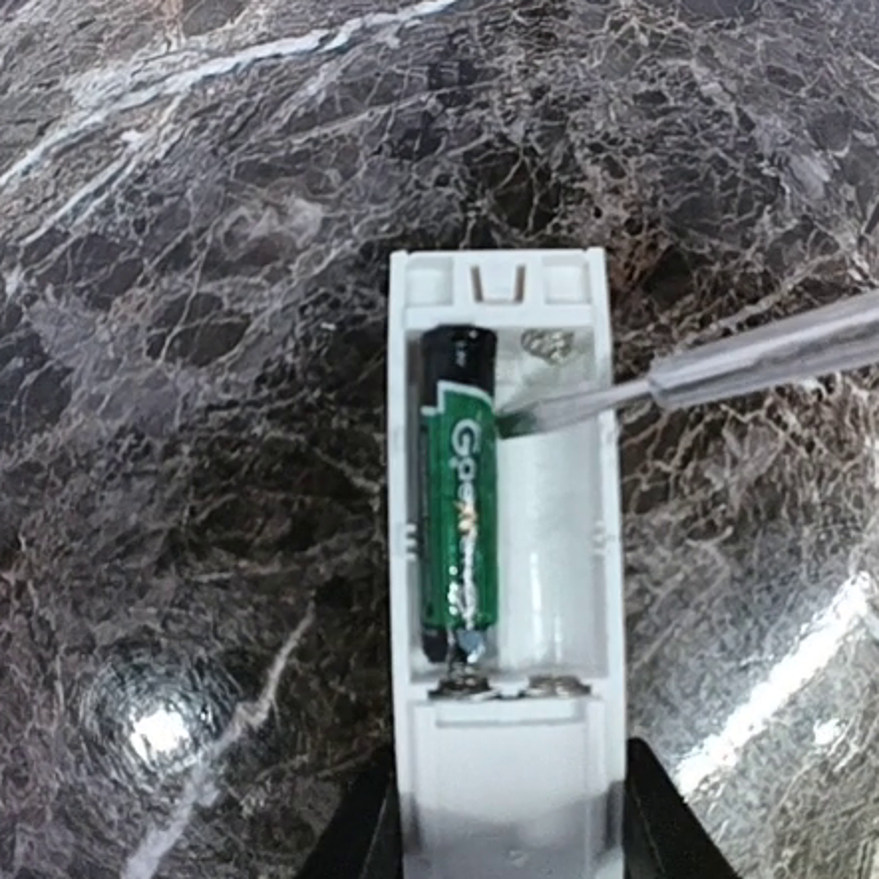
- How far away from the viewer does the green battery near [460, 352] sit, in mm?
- Close to 86 mm.
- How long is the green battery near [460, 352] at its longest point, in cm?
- About 4.2 cm, I think.
